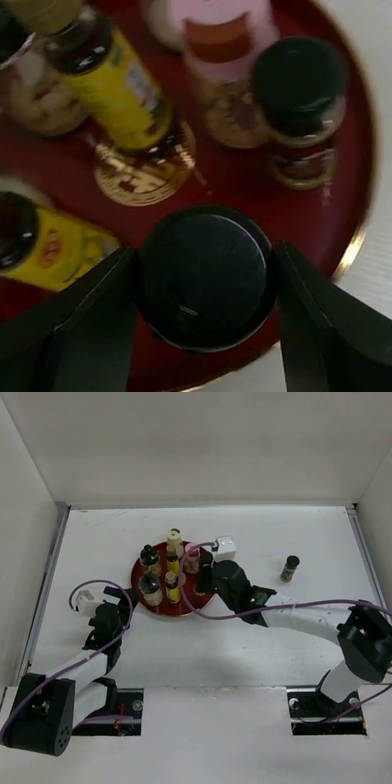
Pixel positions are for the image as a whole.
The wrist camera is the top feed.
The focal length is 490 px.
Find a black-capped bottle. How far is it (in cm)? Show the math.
Location: (202, 285)
Edges: (204, 206), (204, 352)
Span in pixels = 352 - 206 = 146 px
Actual span ≈ 4.1 cm
Distance = focal length × actual span / span in pixels = 490 × 4.1 / 146 = 13.8 cm
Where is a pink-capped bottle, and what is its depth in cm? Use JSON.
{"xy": [218, 9], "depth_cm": 22.4}
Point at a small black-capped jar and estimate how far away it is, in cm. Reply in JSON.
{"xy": [299, 96], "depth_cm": 20.6}
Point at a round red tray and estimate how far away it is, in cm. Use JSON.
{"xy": [305, 15], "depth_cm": 32.7}
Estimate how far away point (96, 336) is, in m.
0.098
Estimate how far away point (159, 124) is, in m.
0.303
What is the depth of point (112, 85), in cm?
25.0
